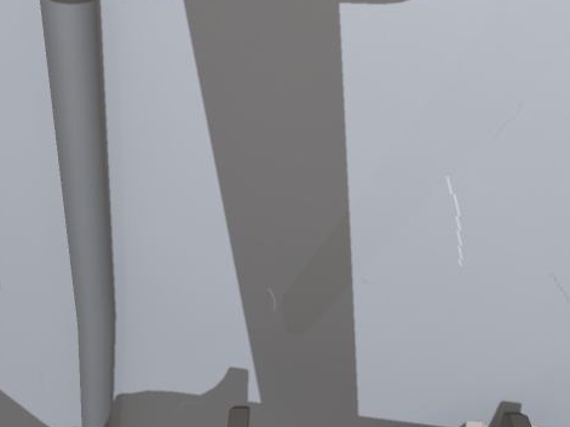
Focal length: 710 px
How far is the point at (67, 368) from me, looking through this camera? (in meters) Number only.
0.139
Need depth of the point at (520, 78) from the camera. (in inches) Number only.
3.1
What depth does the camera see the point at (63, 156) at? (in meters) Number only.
0.090
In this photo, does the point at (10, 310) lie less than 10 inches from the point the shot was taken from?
Yep
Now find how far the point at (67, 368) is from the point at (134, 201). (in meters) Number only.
0.053
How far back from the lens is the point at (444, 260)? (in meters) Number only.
0.101
